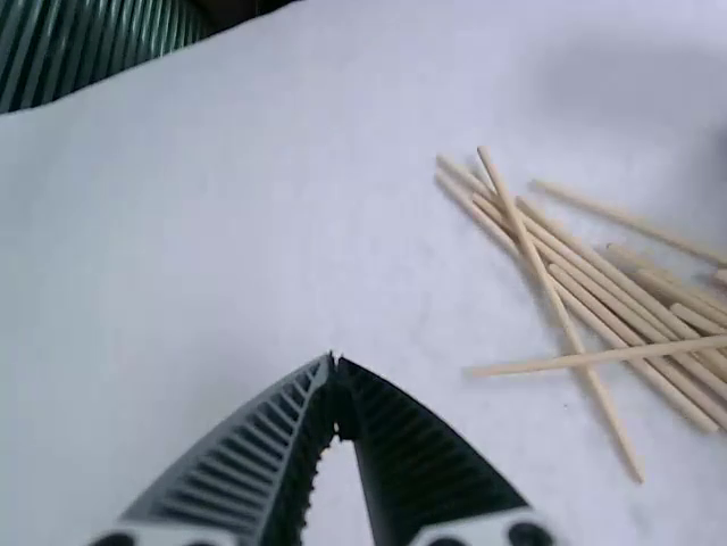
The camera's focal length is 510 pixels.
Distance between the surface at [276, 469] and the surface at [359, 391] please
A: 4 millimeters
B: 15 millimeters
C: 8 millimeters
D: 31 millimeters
D: 31 millimeters

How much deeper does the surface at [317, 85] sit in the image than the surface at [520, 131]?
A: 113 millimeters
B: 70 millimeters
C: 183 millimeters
B: 70 millimeters

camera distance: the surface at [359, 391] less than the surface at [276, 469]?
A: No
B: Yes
A: No

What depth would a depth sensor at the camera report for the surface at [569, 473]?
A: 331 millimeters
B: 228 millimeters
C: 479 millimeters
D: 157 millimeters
B: 228 millimeters

